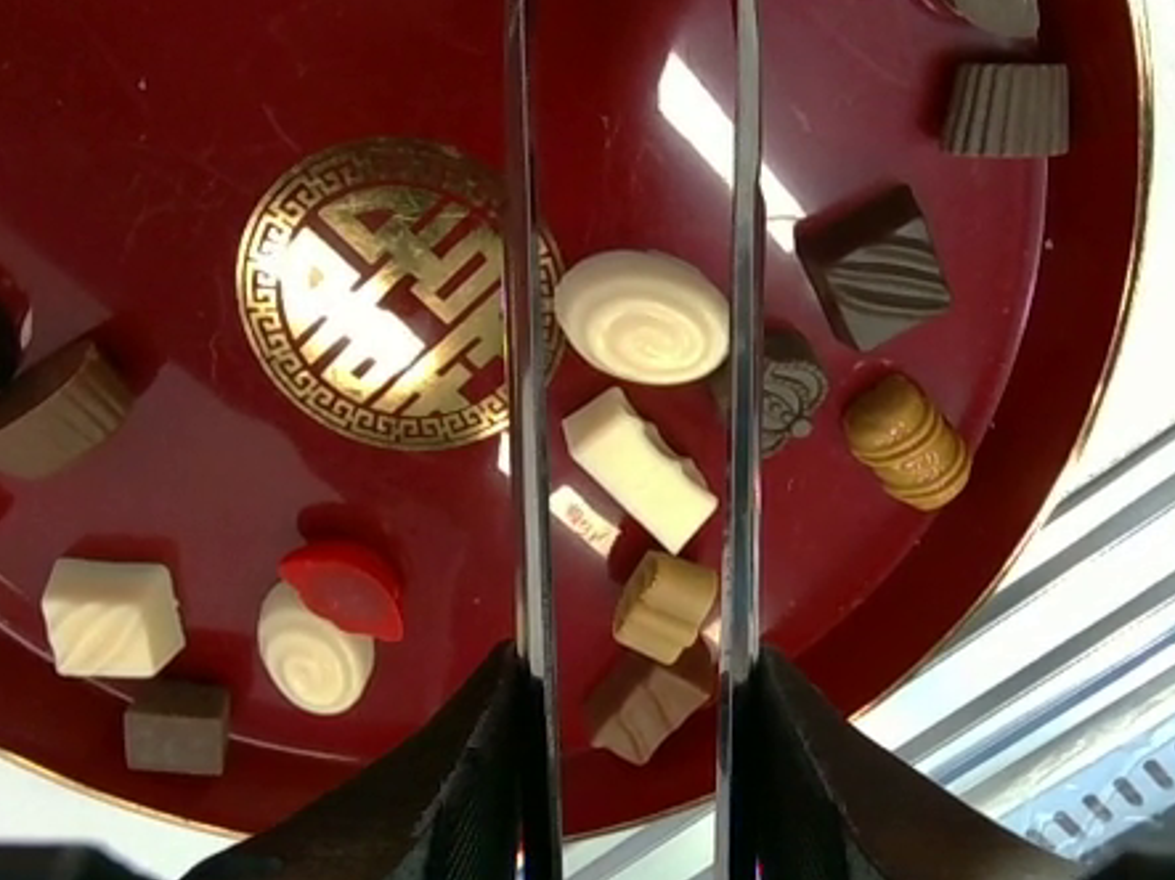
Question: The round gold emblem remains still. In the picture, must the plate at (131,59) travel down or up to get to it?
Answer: down

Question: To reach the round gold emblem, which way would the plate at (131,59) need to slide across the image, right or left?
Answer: right

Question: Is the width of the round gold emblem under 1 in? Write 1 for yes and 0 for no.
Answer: 0

